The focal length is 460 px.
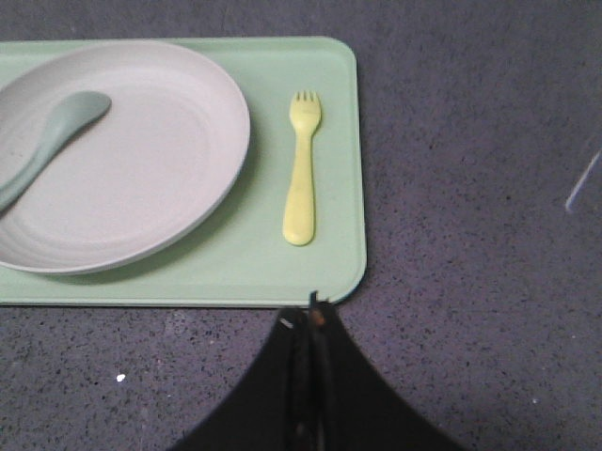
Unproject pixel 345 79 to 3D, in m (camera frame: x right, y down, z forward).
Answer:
(0.043, -0.122, 0.417)

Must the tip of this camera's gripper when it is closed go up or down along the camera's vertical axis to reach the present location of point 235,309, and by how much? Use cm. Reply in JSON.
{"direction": "down", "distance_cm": 3.0}

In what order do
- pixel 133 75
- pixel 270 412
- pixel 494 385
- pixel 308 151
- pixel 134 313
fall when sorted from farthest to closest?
1. pixel 133 75
2. pixel 308 151
3. pixel 134 313
4. pixel 494 385
5. pixel 270 412

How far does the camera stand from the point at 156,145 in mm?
378

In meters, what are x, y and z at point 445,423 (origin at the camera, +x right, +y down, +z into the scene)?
(0.081, 0.114, 0.256)

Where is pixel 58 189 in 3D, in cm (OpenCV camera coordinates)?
(-18.2, -1.9, 35.5)

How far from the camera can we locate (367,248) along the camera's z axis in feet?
1.05

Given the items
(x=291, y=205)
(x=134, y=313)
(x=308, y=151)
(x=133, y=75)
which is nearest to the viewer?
(x=134, y=313)

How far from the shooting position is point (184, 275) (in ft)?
1.02

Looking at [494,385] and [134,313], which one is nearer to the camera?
[494,385]

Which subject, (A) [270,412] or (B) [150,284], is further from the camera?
(B) [150,284]

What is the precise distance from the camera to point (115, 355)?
0.937 ft

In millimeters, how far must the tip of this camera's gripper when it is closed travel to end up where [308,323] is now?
17

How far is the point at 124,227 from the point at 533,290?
28.0 cm

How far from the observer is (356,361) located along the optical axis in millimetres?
85

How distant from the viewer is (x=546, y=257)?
311 mm

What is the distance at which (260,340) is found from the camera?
0.29m

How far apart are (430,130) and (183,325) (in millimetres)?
245

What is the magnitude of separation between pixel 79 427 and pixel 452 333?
8.81 inches

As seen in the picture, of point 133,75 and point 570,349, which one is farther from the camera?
point 133,75

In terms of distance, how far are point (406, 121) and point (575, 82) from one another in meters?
0.15

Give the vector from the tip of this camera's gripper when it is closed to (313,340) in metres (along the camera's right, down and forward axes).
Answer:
(0.000, -0.006, -0.023)

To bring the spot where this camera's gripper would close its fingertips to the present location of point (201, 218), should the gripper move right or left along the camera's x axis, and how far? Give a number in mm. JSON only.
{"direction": "left", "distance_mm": 67}

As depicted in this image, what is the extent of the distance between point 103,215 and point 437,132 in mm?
268

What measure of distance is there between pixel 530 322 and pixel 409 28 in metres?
0.31

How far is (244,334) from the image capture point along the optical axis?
11.42 inches

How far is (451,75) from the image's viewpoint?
0.42m
